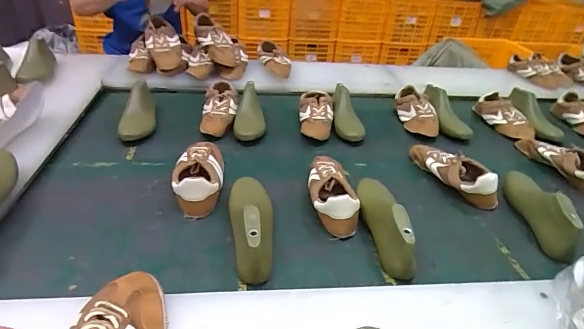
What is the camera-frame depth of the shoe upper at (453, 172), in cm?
96.6
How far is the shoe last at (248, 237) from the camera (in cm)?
73.8
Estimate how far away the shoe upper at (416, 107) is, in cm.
124.7
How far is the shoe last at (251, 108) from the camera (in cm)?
112.7
